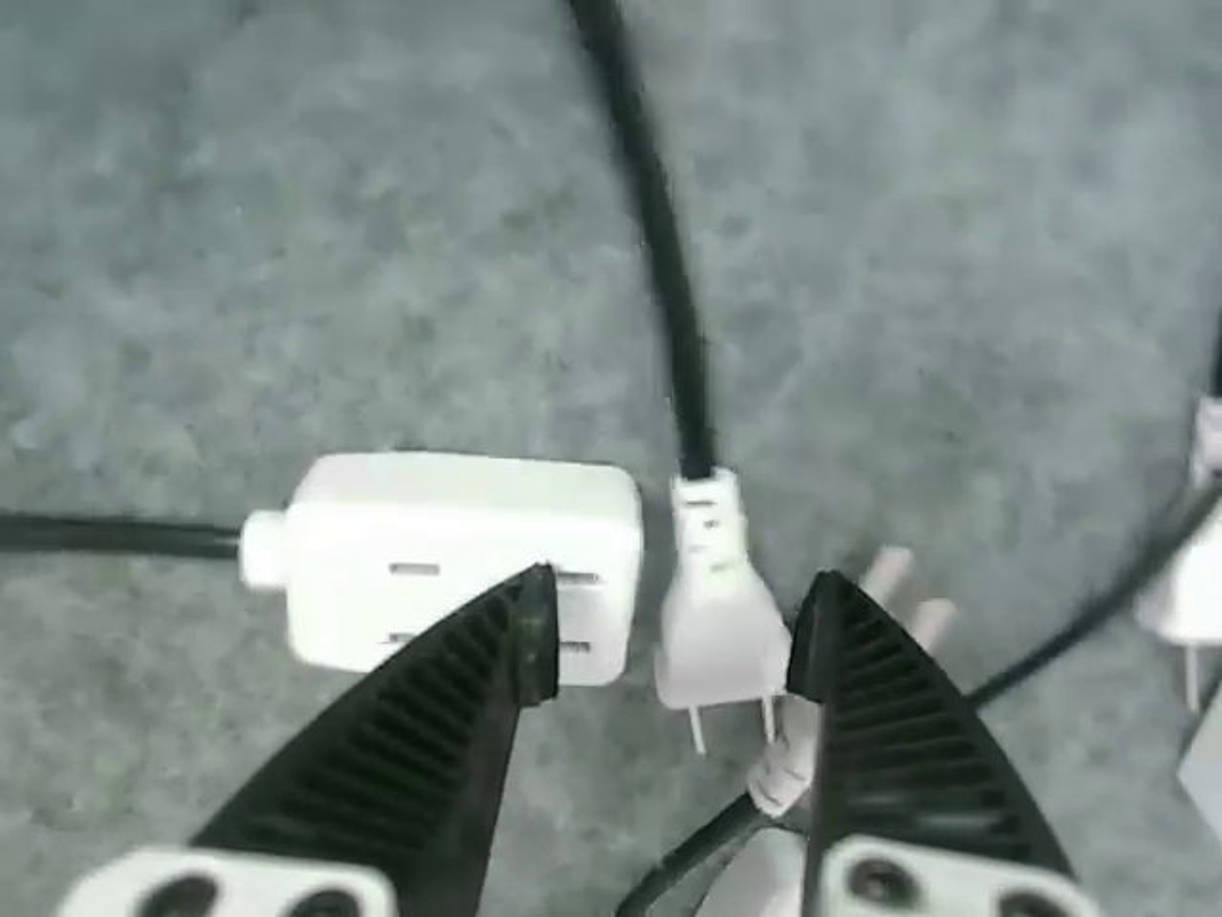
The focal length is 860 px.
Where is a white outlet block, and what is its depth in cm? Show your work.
Location: (459, 554)
Endpoints: (238, 552), (639, 576)
Size in pixels = √((639 - 238)² + (576 - 552)²) = 402 px
Physical size ≈ 6.3 cm
Distance from the camera = focal length × physical size / size in pixels = 860 × 6.3 / 402 = 13.5 cm
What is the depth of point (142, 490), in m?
0.136
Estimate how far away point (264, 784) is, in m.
0.086
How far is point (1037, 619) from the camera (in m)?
0.170
